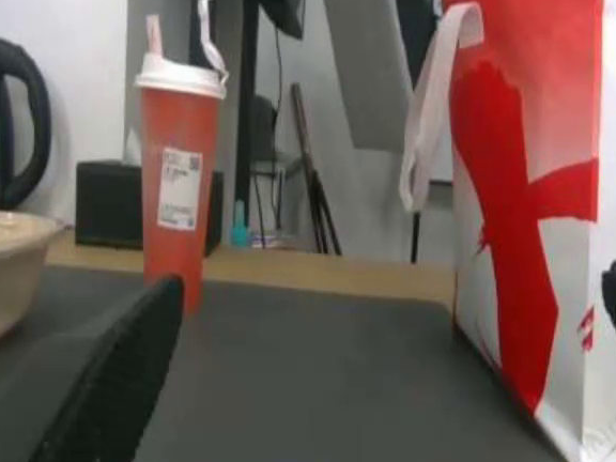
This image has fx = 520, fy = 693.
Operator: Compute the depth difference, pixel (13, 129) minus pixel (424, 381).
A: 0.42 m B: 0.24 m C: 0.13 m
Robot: A: 0.42 m
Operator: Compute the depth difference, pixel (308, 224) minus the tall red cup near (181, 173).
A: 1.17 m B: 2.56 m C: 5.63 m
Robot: B: 2.56 m
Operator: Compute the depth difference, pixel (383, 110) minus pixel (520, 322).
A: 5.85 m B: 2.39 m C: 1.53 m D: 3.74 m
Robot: C: 1.53 m
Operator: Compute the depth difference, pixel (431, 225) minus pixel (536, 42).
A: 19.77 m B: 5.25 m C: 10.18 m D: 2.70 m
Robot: D: 2.70 m
